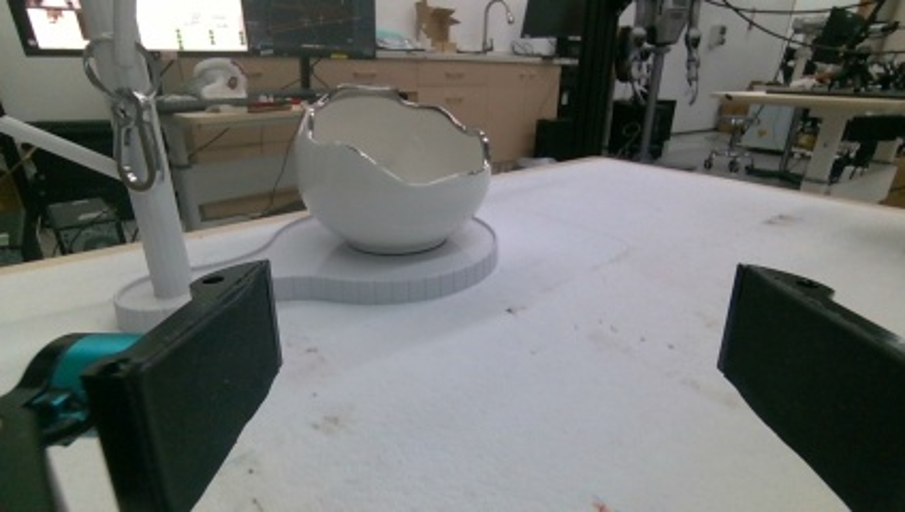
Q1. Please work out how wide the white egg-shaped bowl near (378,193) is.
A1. Around 12.4cm across.

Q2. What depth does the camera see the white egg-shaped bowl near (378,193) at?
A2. It's roughly 27.6cm from the lens.

